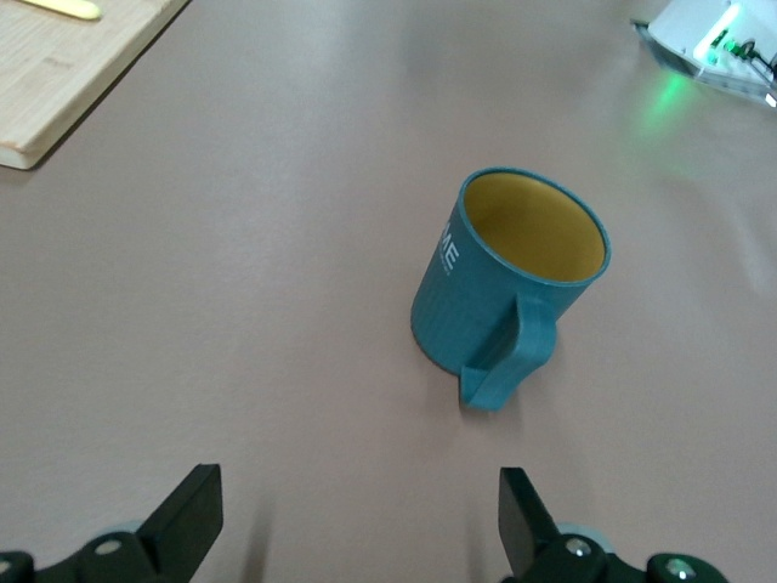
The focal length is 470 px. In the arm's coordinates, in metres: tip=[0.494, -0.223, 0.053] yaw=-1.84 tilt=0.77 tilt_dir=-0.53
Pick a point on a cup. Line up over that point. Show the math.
Cup: at (522, 248)
Spot straight below the gripper: (339, 513)
Gap right in the image: about 0.094 m
Gap up in the image: about 0.139 m
Image right, in the arm's axes = (cos(yaw), sin(yaw)) = (cos(-1.84), sin(-1.84)) = (-0.266, -0.964)
Image up, in the arm's axes = (-sin(yaw), cos(yaw)) = (0.964, -0.266)
Move = gap right * image right + gap up * image up = 0.094 * (-0.266, -0.964) + 0.139 * (0.964, -0.266) = (0.109, -0.128) m
Target = tip + move = (0.494, -0.223) + (0.109, -0.128) = (0.603, -0.351) m
Length of the move = sqrt(0.109^2 + (-0.128)^2) = 0.168 m
Already lined up (within 0.02 m)? 0.168 >= 0.02, so no
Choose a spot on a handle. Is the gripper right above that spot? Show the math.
Handle: at (489, 381)
Spot straight below the gripper: (339, 513)
Gap right in the image: about 0.065 m
Gap up in the image: about 0.054 m
Image right, in the arm's axes = (cos(yaw), sin(yaw)) = (cos(-1.84), sin(-1.84)) = (-0.266, -0.964)
Image up, in the arm's axes = (-sin(yaw), cos(yaw)) = (0.964, -0.266)
Move = gap right * image right + gap up * image up = 0.065 * (-0.266, -0.964) + 0.054 * (0.964, -0.266) = (0.035, -0.077) m
Target = tip + move = (0.494, -0.223) + (0.035, -0.077) = (0.529, -0.300) m
Length of the move = sqrt(0.035^2 + (-0.077)^2) = 0.085 m
Lined up (within 0.02 m)? 0.085 >= 0.02, so no
